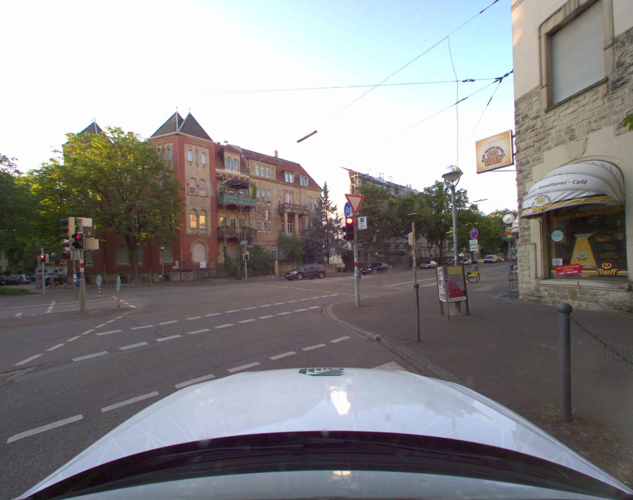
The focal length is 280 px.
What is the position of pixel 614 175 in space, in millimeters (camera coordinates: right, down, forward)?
(6394, -1570, 5993)

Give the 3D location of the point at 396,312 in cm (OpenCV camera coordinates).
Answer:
(230, 180, 794)

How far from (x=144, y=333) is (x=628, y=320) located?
10.3m

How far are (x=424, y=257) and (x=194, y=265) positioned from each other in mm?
45907

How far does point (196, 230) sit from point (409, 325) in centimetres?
3188

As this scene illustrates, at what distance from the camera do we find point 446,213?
49.1 metres

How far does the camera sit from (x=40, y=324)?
323 inches

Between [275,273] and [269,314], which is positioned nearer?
[269,314]

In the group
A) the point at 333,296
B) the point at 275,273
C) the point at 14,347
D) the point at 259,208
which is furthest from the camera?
the point at 259,208

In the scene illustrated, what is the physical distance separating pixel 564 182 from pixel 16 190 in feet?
109

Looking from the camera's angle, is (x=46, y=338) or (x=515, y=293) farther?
(x=515, y=293)

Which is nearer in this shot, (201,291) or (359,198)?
(359,198)

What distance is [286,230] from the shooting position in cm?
3996

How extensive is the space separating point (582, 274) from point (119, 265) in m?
40.9

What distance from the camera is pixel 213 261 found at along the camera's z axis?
34.0 metres

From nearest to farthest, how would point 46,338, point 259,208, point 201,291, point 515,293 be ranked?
point 46,338 → point 515,293 → point 201,291 → point 259,208

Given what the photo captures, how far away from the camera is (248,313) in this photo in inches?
347

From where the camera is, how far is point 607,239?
7.06m

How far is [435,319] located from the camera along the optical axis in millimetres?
6624

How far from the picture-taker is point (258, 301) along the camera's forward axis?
11.8 m

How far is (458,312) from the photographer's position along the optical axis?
22.3ft

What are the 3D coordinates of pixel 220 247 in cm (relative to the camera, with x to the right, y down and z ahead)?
(-1212, -24, 3494)

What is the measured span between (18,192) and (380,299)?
30733 mm
